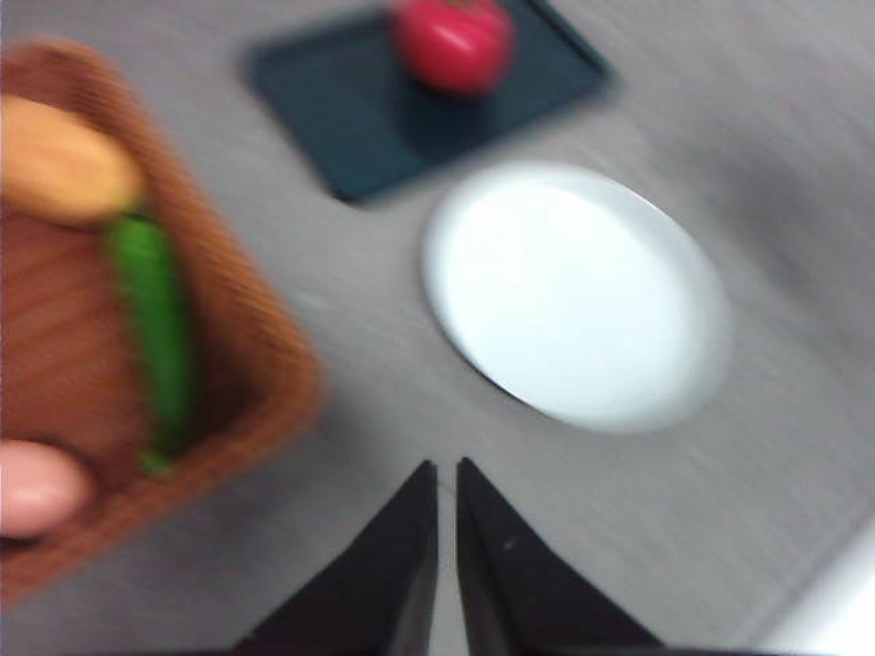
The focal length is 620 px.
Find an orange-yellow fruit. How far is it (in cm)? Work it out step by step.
Pixel: (62, 167)
Endpoints: (53, 220), (80, 117)
Size in pixels = sqrt((80 - 53)^2 + (220 - 117)^2) = 106 px
Physical size: about 6.2 cm
Depth = focal length * physical size / size in pixels = 620 * 6.2 / 106 = 36.3 cm
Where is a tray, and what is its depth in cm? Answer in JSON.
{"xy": [369, 116], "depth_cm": 47.2}
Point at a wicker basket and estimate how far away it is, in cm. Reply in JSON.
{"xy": [260, 369], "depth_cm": 32.8}
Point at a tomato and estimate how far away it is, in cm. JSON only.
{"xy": [454, 41], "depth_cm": 44.9}
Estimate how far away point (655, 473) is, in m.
0.369
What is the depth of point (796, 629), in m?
0.337
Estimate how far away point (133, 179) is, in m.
0.367
